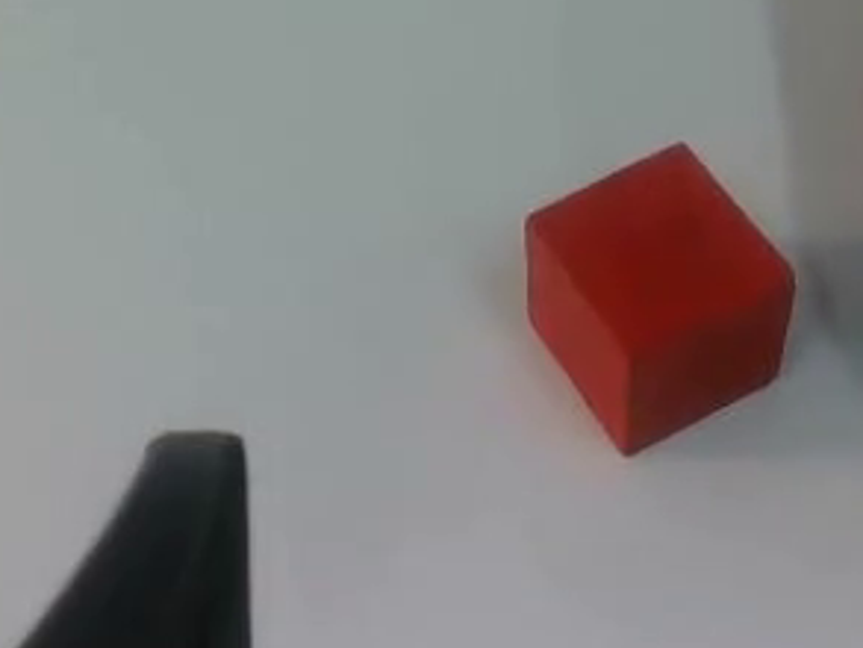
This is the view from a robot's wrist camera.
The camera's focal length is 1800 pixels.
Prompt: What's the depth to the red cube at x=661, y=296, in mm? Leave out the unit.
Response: 444

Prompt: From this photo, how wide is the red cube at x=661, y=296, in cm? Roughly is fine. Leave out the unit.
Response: 6

